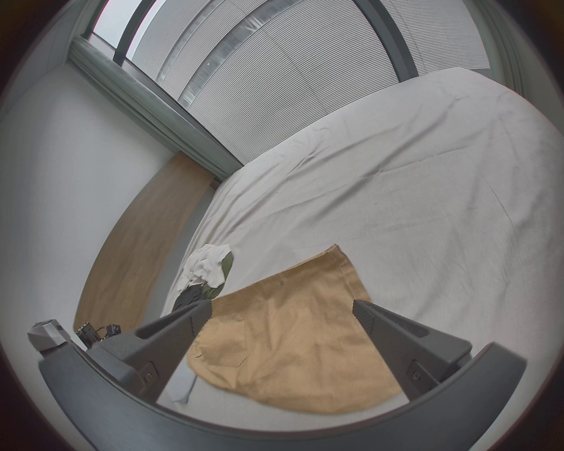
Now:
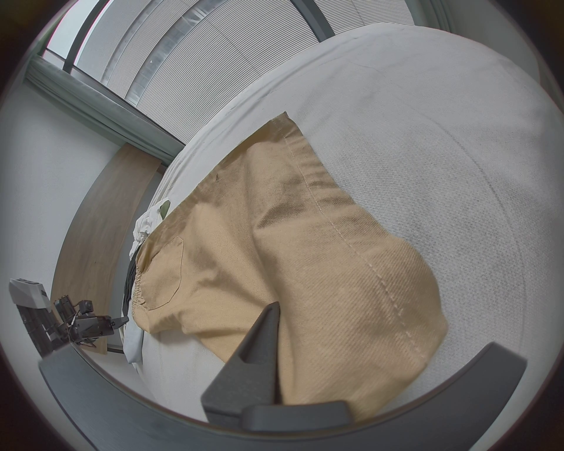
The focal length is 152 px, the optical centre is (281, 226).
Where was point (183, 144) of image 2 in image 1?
[239, 164]
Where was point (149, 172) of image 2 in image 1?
[202, 186]
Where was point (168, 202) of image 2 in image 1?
[231, 256]
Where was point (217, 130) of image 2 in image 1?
[297, 185]
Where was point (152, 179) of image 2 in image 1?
[204, 194]
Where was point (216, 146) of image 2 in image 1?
[305, 224]
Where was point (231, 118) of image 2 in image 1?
[317, 177]
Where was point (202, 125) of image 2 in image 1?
[262, 148]
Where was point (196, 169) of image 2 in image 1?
[275, 241]
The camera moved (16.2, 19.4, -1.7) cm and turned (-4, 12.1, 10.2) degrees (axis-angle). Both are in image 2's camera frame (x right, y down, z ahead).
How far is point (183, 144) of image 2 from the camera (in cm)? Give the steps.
In image 1: (239, 164)
Lens distortion: too large to triangulate
Depth: about 109.8 cm
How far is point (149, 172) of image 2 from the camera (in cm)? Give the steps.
In image 1: (202, 186)
Lens distortion: too large to triangulate
Depth: about 99.1 cm
